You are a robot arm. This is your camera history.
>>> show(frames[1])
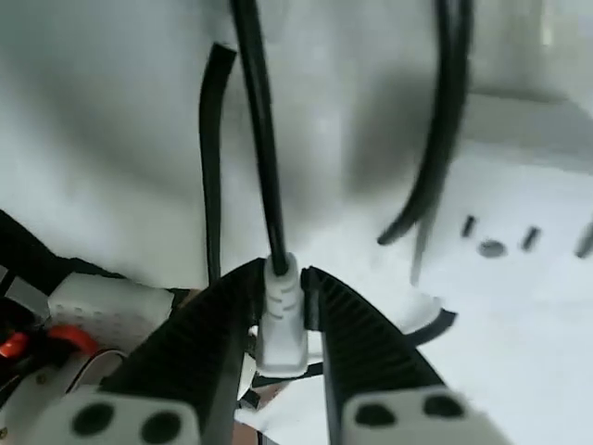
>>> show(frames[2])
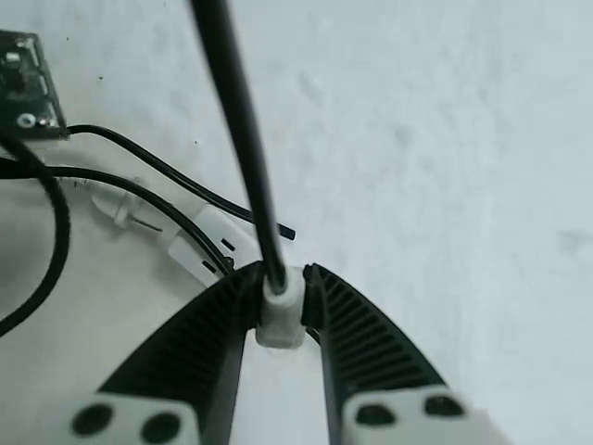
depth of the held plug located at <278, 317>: 12.3 centimetres
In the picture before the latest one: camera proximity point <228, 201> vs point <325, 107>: point <325, 107>
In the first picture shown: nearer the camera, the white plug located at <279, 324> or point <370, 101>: point <370, 101>
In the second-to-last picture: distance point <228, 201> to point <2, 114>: 7.9 centimetres
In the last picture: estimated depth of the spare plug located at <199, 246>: 17.5 centimetres
